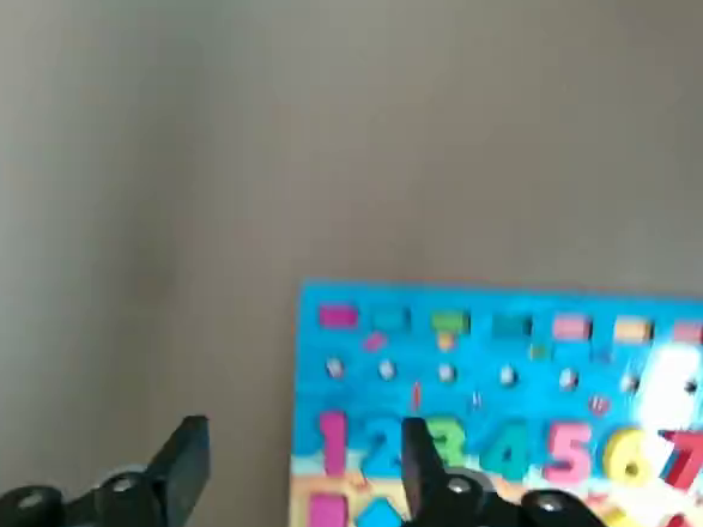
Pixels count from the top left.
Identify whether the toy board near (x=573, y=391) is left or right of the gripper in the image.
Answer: It's right for the toy board near (x=573, y=391).
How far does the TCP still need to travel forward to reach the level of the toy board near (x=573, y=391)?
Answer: Close to 13.0 centimetres.
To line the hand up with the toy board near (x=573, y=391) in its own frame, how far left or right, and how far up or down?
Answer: The gripper should go 15.6 centimetres to the right and 3.3 centimetres down.
